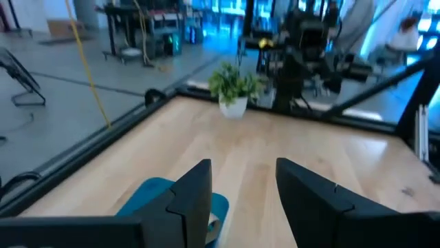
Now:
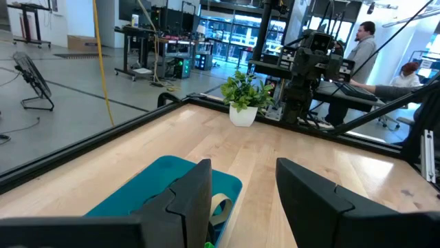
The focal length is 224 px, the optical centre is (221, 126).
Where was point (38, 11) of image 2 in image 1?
out of view
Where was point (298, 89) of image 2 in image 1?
[289, 75]
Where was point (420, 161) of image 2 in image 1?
[414, 137]
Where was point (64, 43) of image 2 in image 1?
[46, 29]
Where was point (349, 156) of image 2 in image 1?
[343, 140]
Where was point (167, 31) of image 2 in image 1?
[152, 5]
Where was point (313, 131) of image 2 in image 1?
[306, 115]
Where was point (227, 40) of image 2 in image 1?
[216, 8]
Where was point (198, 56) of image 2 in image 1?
[188, 29]
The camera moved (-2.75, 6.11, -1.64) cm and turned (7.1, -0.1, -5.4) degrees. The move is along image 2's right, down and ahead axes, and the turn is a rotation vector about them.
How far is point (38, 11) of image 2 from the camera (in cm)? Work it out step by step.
In image 1: out of view, so can't triangulate
Depth ≈ 489.7 cm
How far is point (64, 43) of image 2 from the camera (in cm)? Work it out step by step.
In image 1: (46, 29)
Lens distortion: small
With the camera's turn undone = (46, 29) rotated by (-7.1, 0.1, 5.4) degrees = (63, 46)
Disparity in y = 46 - 43 = 3 px, too small to triangulate
Depth ≈ 523.6 cm
